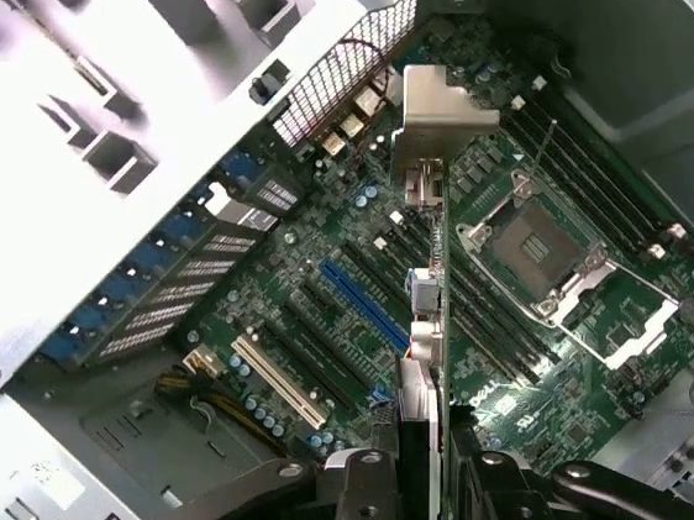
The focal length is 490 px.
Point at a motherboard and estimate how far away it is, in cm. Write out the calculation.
Location: (303, 331)
Edge pixels: (306, 447), (607, 147)
Size in the image = sqrt((607 - 306)^2 + (447 - 147)^2) = 425 px
True size ≈ 30.7 cm
Distance from the camera = focal length * true size / size in the image = 490 * 30.7 / 425 = 35.4 cm
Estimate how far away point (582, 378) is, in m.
0.357
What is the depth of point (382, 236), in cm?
34.4
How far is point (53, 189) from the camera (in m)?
0.361
